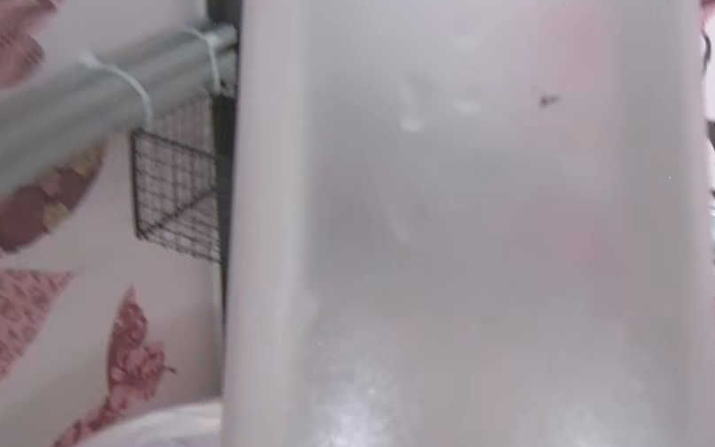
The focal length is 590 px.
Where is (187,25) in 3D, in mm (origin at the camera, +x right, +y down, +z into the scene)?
(-131, -148, 533)

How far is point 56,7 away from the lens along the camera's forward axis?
0.422 metres

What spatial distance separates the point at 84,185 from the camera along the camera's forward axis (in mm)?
482

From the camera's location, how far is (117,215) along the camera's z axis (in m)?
0.524

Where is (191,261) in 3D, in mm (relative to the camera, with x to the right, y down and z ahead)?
(-163, 39, 645)

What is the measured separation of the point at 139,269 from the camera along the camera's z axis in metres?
0.570

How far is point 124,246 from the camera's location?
0.542m

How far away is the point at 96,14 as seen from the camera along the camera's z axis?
0.452 m

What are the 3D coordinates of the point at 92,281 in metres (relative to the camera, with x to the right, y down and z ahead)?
(-0.205, 0.046, 0.516)

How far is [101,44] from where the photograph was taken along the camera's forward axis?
46.2 centimetres

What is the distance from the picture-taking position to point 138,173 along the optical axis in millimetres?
478

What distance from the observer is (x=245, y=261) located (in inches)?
2.72
